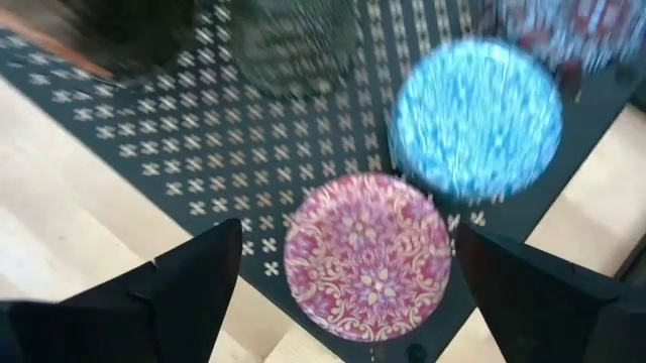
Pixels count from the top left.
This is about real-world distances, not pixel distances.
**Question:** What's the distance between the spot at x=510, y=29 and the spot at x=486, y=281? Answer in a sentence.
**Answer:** It's about 10.0 cm.

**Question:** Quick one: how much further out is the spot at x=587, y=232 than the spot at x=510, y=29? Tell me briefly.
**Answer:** Roughly 15.6 cm.

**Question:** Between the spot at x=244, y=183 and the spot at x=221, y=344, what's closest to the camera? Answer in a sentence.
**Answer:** It's the spot at x=244, y=183.

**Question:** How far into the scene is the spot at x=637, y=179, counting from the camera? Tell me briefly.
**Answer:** Roughly 28.6 cm.

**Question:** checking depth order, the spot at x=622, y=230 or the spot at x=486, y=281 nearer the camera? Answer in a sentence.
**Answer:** That's the spot at x=486, y=281.

